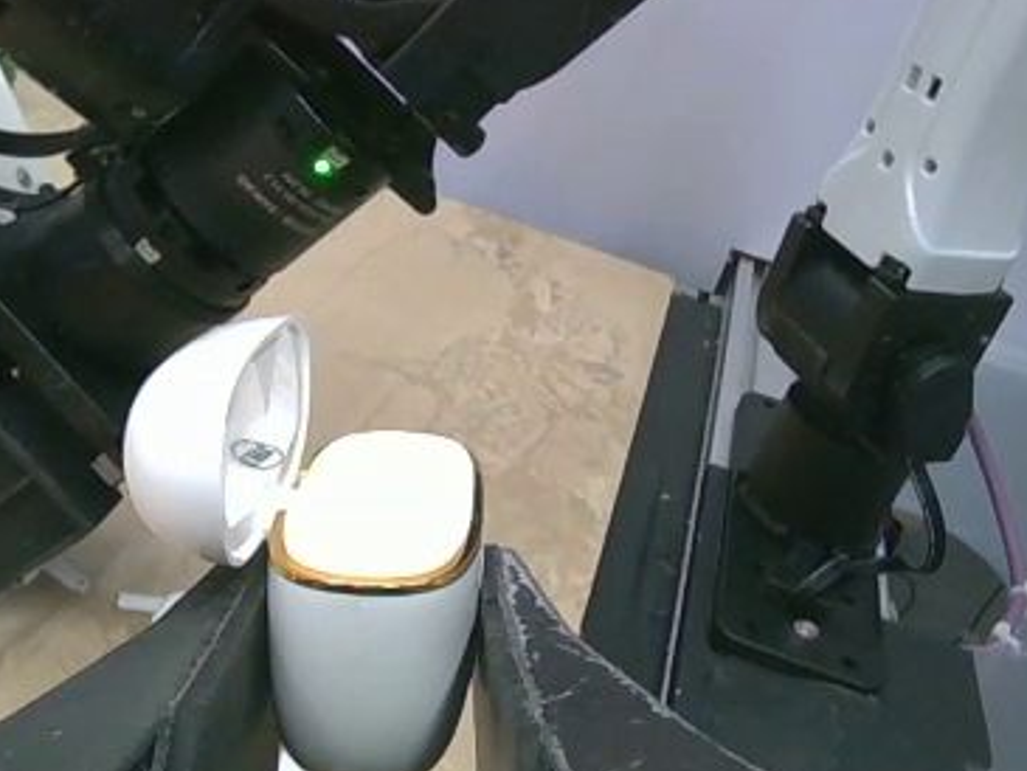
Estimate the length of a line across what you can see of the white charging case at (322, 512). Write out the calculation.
Actual span ≈ 5.1 cm
Edges: (209, 332), (455, 723)
Span in the image = sqrt((455 - 209)^2 + (723 - 332)^2) = 462 px
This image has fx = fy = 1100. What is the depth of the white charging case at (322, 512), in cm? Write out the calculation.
Distance from the camera = focal length * actual span / span in the image = 1100 * 5.1 / 462 = 12.1 cm
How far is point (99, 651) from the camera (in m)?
0.37
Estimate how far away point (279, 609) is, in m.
0.11
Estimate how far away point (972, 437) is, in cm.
61.2
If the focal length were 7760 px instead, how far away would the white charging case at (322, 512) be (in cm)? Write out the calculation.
Distance from the camera = focal length * actual span / span in the image = 7760 * 5.1 / 462 = 85.7 cm
